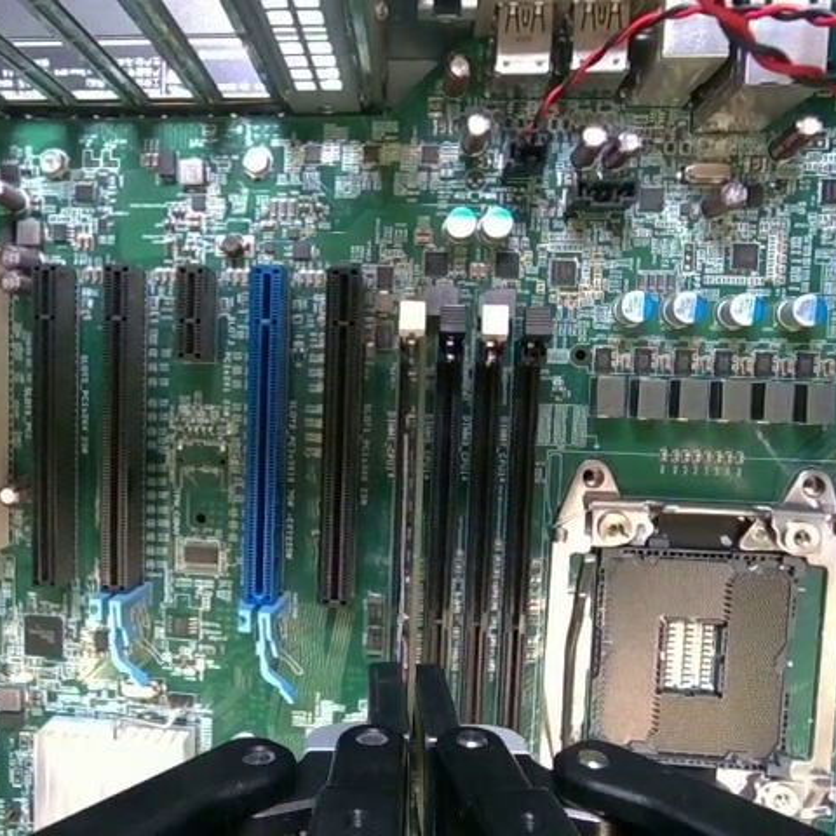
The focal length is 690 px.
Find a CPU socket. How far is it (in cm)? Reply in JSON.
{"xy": [695, 645], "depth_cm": 18.4}
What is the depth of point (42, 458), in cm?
19.0
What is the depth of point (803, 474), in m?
0.179
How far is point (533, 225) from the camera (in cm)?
18.3
